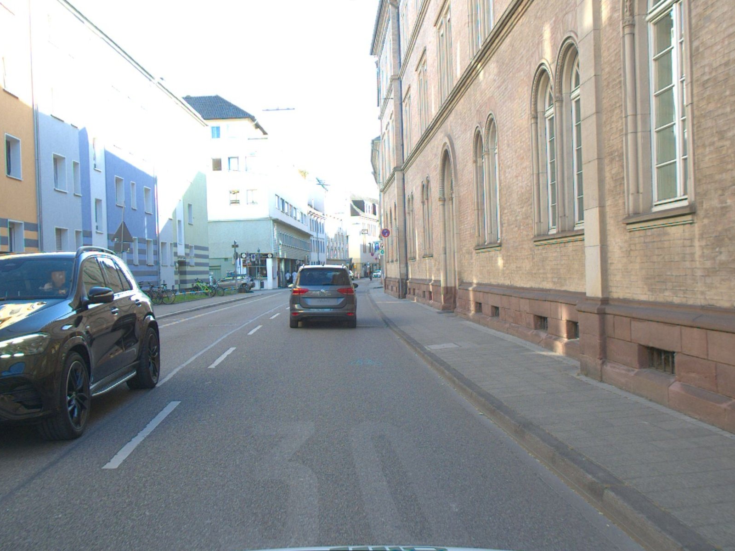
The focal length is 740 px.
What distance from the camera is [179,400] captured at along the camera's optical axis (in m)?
8.75

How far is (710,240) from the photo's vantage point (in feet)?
21.7

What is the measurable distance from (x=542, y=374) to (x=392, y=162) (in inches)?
1161

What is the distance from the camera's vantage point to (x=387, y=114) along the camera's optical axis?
1596 inches

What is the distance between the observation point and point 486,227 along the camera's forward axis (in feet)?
60.3

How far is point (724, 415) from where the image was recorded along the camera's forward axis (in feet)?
20.4

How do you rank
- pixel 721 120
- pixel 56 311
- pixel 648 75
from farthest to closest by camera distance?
pixel 648 75 → pixel 56 311 → pixel 721 120

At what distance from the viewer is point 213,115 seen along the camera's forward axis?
69.5m

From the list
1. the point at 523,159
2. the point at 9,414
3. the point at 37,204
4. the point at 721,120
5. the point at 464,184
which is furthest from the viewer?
the point at 37,204

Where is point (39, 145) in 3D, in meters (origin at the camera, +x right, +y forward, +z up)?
(-12.15, 27.15, 4.59)

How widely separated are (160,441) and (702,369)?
16.0 ft

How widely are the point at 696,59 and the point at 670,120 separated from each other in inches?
56.6

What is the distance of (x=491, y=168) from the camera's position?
55.8 ft

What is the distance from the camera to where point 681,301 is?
7.22 meters

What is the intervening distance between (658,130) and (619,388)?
2723 mm

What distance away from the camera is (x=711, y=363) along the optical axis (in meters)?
6.55

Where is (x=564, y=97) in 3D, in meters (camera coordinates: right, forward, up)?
(3.07, 11.65, 2.65)

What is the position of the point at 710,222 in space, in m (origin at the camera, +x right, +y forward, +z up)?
(3.02, 6.60, 0.45)

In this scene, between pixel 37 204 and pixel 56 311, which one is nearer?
pixel 56 311

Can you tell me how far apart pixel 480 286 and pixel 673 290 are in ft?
35.4

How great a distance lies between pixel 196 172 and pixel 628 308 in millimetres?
47295

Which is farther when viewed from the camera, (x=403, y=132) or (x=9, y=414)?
(x=403, y=132)

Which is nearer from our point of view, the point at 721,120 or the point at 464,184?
the point at 721,120
